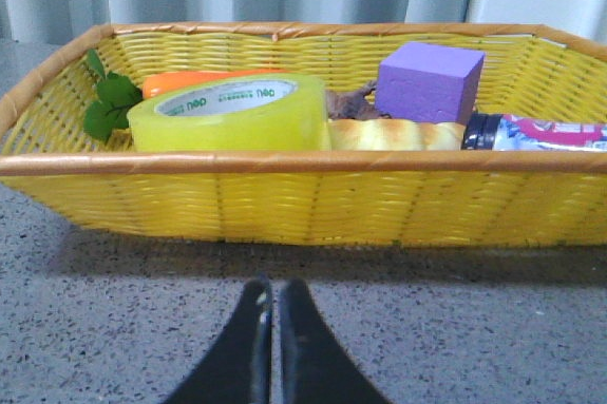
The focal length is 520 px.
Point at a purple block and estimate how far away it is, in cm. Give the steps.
Position in the image: (430, 78)
Edge pixels: (378, 74), (477, 91)
Span in the image = sqrt((477 - 378)^2 + (91 - 74)^2) = 100 px
Real span ≈ 7.4 cm
Distance = focal length * real span / span in the image = 520 * 7.4 / 100 = 38.5 cm
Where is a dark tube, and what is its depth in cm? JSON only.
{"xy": [538, 132], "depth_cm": 28.9}
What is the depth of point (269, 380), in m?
0.09
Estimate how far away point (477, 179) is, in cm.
22.4
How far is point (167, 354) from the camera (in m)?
0.21
